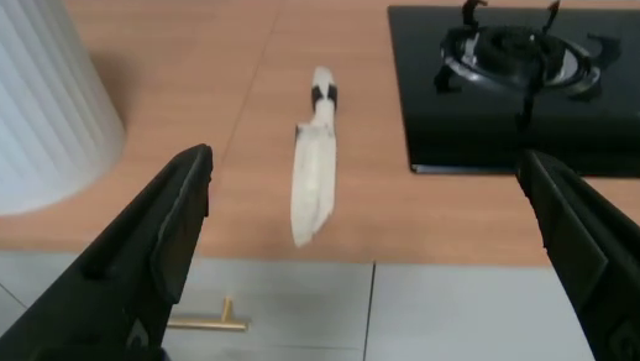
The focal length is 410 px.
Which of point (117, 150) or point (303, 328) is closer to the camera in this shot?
point (117, 150)

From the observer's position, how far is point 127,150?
40.4 cm

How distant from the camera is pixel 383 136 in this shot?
41.2 cm

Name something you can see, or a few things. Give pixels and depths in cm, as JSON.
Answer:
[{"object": "knife", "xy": [314, 158], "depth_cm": 37.1}, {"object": "holder", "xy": [19, 83], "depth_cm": 31.7}]

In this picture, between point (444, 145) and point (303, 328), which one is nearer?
point (444, 145)

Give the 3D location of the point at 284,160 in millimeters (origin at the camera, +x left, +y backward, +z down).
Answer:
(34, -390, -20)

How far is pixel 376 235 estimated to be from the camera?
340 mm

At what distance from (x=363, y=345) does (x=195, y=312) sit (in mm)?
212

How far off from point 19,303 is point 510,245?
534 mm

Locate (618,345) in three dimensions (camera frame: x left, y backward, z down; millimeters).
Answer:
(-58, -77, 32)

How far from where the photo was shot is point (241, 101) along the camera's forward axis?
17.88 inches

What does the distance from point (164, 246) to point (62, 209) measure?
0.331m

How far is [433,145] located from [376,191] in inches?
3.41

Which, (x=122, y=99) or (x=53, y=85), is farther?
(x=122, y=99)

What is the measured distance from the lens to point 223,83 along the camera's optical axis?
0.480m

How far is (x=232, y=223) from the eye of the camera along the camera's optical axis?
1.133 feet

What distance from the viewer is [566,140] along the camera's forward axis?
41.3 cm

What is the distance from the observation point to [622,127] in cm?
42.6
